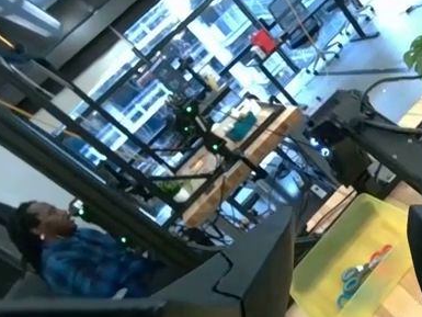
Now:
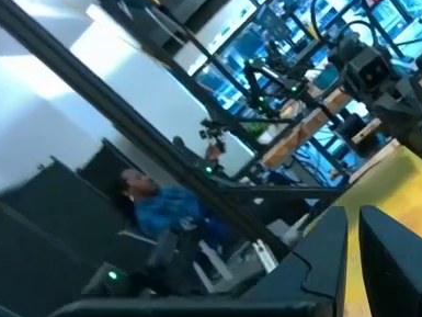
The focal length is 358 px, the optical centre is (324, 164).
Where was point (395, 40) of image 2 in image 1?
[286, 88]
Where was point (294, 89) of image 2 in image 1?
[213, 142]
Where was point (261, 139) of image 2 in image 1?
[177, 197]
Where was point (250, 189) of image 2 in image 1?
hidden
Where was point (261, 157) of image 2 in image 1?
[180, 216]
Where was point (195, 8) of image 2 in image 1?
[67, 58]
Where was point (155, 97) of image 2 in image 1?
hidden
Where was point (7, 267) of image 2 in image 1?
out of view
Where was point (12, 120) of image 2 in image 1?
out of view
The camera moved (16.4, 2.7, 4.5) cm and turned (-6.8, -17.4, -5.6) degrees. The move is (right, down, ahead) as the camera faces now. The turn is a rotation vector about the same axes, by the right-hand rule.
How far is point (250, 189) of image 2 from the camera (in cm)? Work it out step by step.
In image 1: hidden, so can't triangulate
Estimated depth ≈ 68.1 cm
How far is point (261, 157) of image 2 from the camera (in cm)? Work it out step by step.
In image 1: (180, 216)
Lens distortion: small
With the camera's turn undone = (180, 216) rotated by (6.8, 17.4, 5.6) degrees = (294, 163)
Disparity in x = 294 − 261 = 33 px
Pixels from centre = 294 − 324 = -30 px
Depth = (focal length × move right − pixels from centre × move ahead) ÷ disparity = (358 × 16.4 − (-30) × 4.5) ÷ 33 = (5871.2 − (-135)) ÷ 33 = 6006.2 ÷ 33 = 182.0 cm
